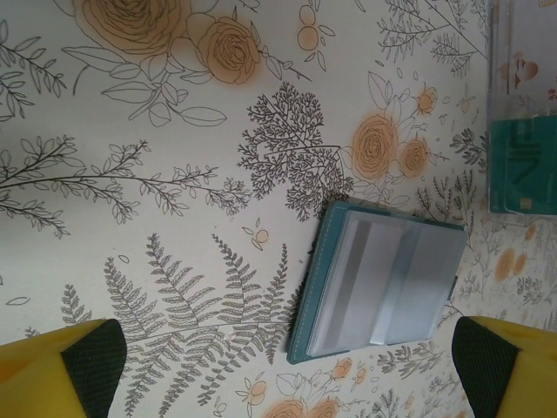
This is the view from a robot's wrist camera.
- From which side should air be blown at the card holder at 379,287 to move it away from the photo's middle, left or right?
= left
- Would the card holder at 379,287 appear on the left or right if this photo were shown mirrored?
= left
